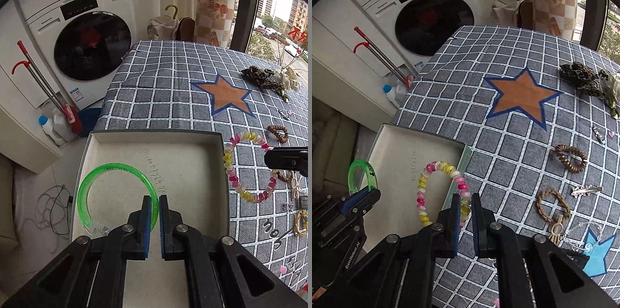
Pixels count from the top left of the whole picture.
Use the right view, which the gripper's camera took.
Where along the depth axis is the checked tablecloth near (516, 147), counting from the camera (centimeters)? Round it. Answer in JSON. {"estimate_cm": 22}
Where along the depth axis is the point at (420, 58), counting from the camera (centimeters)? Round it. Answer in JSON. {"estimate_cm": 86}
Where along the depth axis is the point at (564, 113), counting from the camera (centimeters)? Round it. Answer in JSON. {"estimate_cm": 21}
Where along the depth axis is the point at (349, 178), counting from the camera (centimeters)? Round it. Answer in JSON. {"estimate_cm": 15}
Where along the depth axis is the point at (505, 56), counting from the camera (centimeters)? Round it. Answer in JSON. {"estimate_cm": 29}
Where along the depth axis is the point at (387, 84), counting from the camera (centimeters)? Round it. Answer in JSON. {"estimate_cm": 96}
